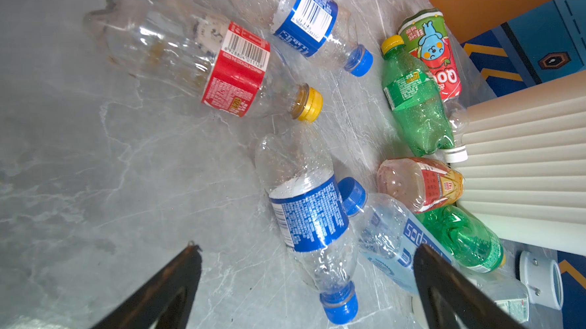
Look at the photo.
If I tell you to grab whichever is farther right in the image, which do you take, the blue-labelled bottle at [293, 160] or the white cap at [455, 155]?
The white cap.

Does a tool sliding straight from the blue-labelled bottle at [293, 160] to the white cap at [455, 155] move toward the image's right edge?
Yes.

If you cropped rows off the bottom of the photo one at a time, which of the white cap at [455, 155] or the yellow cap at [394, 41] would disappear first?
The white cap.

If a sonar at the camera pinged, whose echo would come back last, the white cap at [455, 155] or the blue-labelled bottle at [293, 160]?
The white cap.

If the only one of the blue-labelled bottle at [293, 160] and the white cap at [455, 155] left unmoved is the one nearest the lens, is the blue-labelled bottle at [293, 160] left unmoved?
Yes.

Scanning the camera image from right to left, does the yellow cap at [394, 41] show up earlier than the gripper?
Yes.

